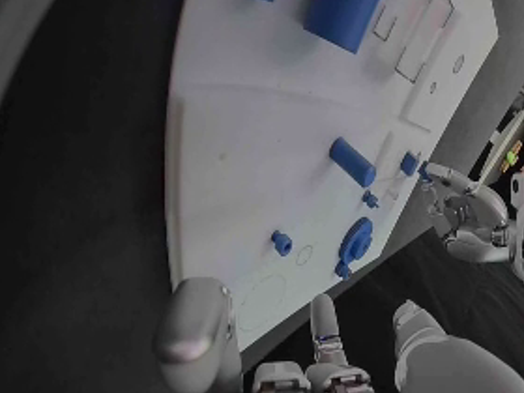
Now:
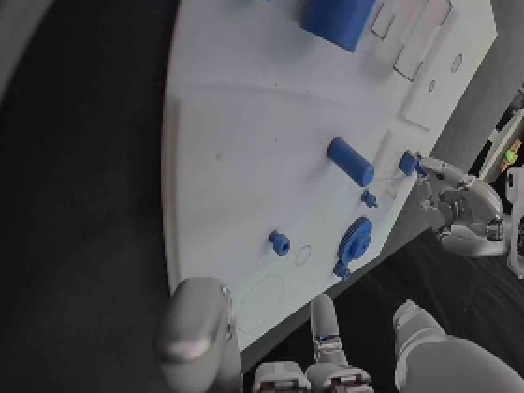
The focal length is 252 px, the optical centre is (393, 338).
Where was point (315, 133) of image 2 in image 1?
[317, 134]
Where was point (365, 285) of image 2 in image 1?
[366, 285]
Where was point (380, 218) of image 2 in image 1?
[382, 218]
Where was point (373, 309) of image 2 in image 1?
[374, 310]
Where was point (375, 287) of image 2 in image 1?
[375, 287]
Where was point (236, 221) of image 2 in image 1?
[239, 221]
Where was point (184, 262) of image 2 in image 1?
[186, 261]
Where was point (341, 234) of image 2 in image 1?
[343, 234]
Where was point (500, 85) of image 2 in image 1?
[501, 86]
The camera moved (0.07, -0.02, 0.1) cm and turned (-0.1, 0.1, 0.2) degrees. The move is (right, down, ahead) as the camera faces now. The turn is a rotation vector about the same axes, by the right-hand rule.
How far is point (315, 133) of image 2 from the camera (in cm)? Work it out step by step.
Same point in image 1: (317, 134)
Lens distortion: too large to triangulate
Depth by eye ≈ 14.7 cm
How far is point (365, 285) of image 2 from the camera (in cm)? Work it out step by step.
Same point in image 1: (366, 285)
Lens distortion: too large to triangulate
Depth by eye ≈ 97.7 cm
